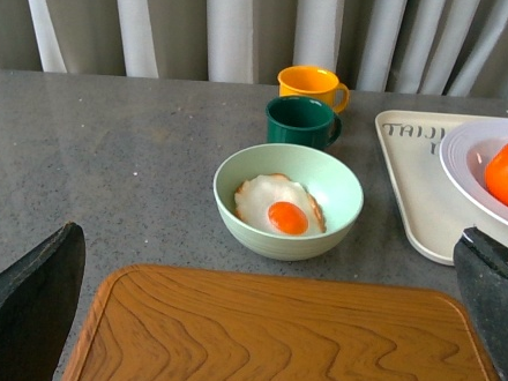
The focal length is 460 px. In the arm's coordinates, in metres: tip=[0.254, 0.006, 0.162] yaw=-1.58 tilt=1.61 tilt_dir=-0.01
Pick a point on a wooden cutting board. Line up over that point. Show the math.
Wooden cutting board: at (177, 338)
Where the gripper would land: below the image
Offset right in the image ≈ -0.035 m
Offset up in the image ≈ 0.140 m
Image right, in the arm's axes = (cos(yaw), sin(yaw)) = (cos(-1.58), sin(-1.58)) = (-0.009, -1.000)
Image up, in the arm's axes = (-sin(yaw), cos(yaw)) = (1.000, -0.009)
Move = offset right × image right + offset up × image up = -0.035 × (-0.009, -1.000) + 0.140 × (1.000, -0.009) = (0.140, 0.034) m
New position = tip + move = (0.254, 0.006) + (0.140, 0.034) = (0.394, 0.040) m
Length of the move = √(0.140² + 0.034²) = 0.144 m
Already lined up (within 0.02 m)? 0.144 ≥ 0.02, so no
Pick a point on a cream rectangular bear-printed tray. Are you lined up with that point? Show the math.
Cream rectangular bear-printed tray: at (436, 211)
Where the gripper would land: below the image
Offset right in the image ≈ 0.208 m
Offset up in the image ≈ 0.290 m
Image right, in the arm's axes = (cos(yaw), sin(yaw)) = (cos(-1.58), sin(-1.58)) = (-0.009, -1.000)
Image up, in the arm's axes = (-sin(yaw), cos(yaw)) = (1.000, -0.009)
Move = offset right × image right + offset up × image up = 0.208 × (-0.009, -1.000) + 0.290 × (1.000, -0.009) = (0.288, -0.211) m
New position = tip + move = (0.254, 0.006) + (0.288, -0.211) = (0.542, -0.205) m
Length of the move = √(0.288² + (-0.211)²) = 0.357 m
Lined up (within 0.02 m)? 0.357 ≥ 0.02, so no
